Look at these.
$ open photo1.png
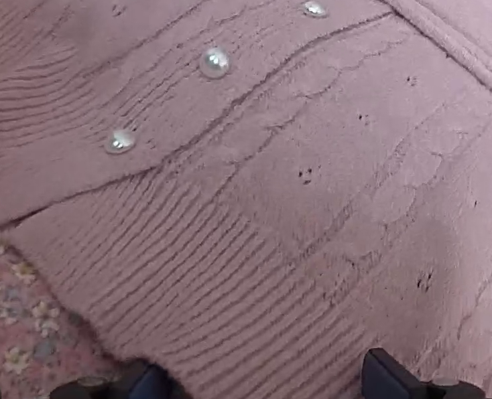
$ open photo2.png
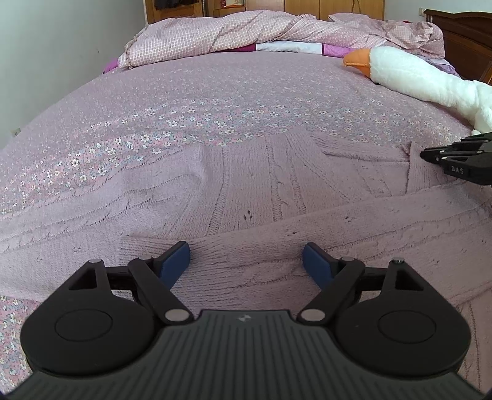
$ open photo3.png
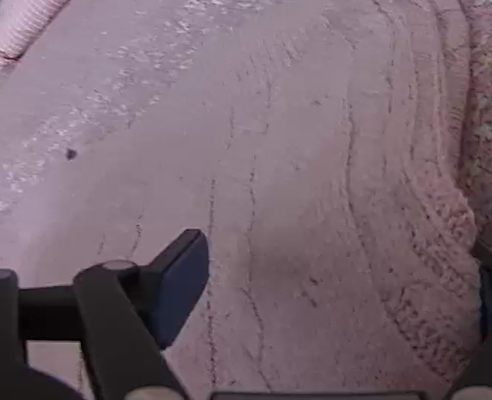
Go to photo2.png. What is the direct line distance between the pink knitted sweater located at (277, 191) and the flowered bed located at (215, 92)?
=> About 298 mm.
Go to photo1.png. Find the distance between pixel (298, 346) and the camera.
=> About 135 mm.
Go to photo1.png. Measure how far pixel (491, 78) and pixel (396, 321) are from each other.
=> About 188 mm.
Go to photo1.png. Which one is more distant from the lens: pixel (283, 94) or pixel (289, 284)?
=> Pixel (283, 94).
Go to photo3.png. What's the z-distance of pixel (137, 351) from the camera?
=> About 73 mm.
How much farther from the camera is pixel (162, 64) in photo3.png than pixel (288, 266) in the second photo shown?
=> 259 mm.
